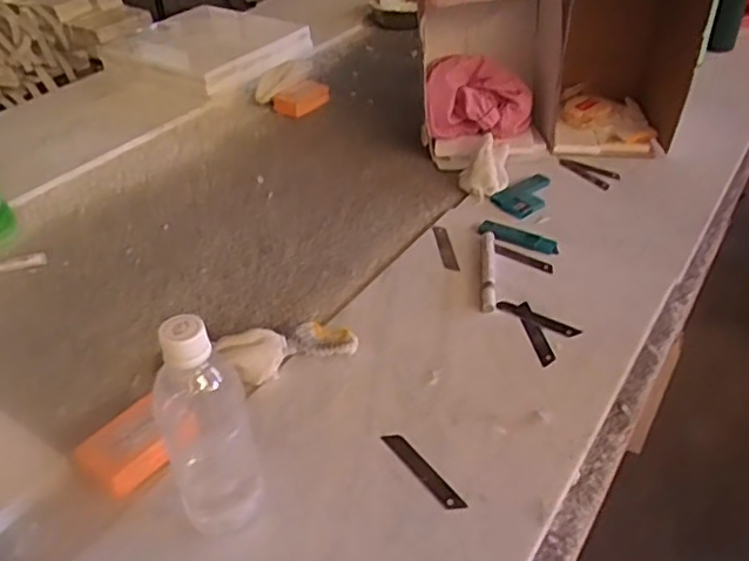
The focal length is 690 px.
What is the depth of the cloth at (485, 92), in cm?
104.7
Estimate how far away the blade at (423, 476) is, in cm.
61.6
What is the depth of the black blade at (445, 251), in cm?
88.3
